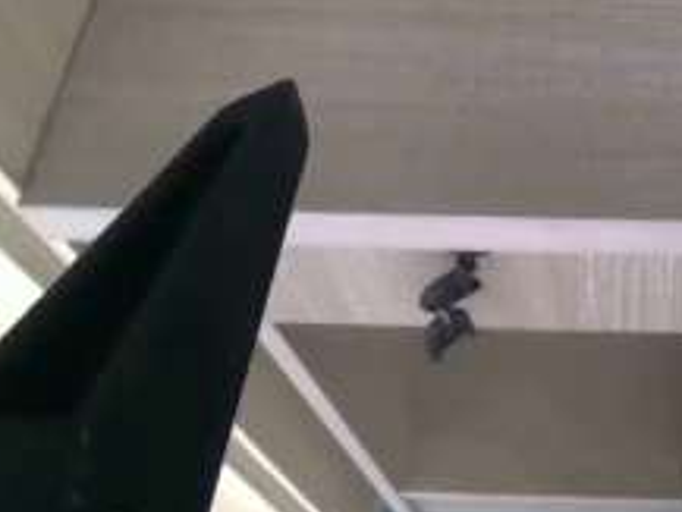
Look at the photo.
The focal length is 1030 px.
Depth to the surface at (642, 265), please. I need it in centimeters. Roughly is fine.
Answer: 46 centimeters
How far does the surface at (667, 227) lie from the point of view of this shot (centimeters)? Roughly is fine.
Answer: 40 centimeters
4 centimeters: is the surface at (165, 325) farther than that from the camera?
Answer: yep
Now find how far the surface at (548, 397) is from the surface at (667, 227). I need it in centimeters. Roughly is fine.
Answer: 64 centimeters
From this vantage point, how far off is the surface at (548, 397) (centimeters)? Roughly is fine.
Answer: 101 centimeters
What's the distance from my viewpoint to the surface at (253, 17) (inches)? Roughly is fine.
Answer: 19 inches
